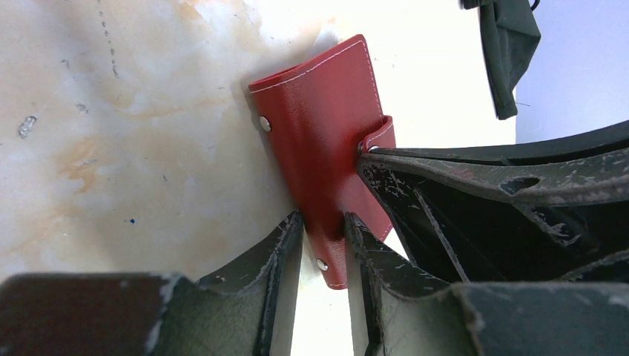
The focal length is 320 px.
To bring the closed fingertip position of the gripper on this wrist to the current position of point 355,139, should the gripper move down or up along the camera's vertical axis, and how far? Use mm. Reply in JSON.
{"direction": "up", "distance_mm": 38}

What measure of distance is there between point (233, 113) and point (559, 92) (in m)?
0.547

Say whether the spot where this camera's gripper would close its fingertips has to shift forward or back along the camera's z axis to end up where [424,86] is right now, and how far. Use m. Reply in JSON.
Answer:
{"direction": "forward", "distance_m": 0.095}

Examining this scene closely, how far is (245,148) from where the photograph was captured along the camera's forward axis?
130 millimetres

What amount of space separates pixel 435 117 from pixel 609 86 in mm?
365

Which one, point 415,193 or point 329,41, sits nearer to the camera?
point 415,193

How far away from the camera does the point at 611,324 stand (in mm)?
30

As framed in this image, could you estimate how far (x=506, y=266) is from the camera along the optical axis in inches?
4.02

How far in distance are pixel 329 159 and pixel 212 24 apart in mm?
69

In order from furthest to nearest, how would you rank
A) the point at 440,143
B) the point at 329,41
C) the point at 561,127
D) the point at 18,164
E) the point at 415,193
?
the point at 561,127, the point at 440,143, the point at 329,41, the point at 415,193, the point at 18,164

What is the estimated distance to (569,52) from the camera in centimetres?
45.5

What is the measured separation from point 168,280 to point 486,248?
104mm

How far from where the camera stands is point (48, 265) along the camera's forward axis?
0.086 m

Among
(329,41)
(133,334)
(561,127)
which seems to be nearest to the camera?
(133,334)

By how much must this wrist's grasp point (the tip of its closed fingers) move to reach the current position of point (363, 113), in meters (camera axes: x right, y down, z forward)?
(0.022, -0.051, 0.011)

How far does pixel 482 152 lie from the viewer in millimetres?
114

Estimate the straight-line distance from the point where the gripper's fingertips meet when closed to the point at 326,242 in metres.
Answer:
0.013

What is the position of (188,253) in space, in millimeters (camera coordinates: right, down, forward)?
(-48, 27, 115)

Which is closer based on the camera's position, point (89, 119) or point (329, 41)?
point (89, 119)

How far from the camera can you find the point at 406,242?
137 mm

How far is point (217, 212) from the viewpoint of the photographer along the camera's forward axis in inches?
4.84

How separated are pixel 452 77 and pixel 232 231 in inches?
9.57

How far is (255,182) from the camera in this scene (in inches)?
5.31

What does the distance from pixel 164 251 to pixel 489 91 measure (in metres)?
0.382

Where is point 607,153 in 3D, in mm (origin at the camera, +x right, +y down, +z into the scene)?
(69, -6, 75)

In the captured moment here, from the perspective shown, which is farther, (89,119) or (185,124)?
(185,124)

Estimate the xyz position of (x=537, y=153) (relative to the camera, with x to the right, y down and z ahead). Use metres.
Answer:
(0.067, -0.008, 0.098)
